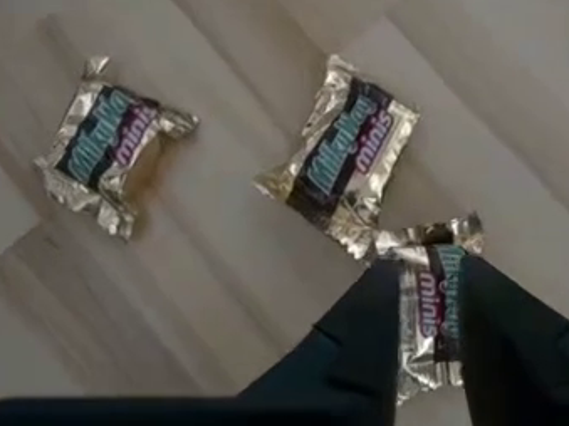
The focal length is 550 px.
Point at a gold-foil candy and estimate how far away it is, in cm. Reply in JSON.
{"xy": [98, 161], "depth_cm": 14.9}
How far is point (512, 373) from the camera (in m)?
0.069
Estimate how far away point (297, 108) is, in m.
0.167
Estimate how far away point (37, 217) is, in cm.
15.9
